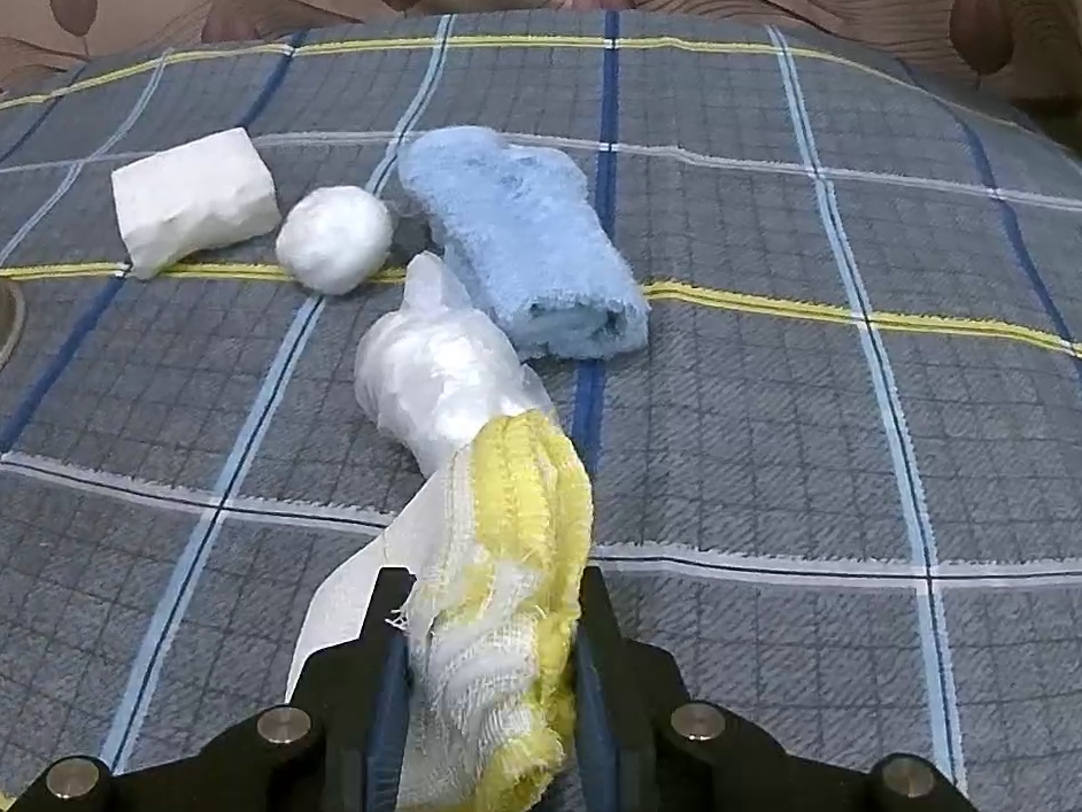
- How wide should I open the fingers to get around the white ball at 337,236? (Unit: centimetres)
- 4.2 cm
- Guess how far the white ball at 337,236 is from the lens. (Unit: centimetres)
- 24.7 cm
- Estimate the true distance between the white ball at 337,236 and the blue cloth at 516,225. (Unit: centimetres)
- 6.7 cm
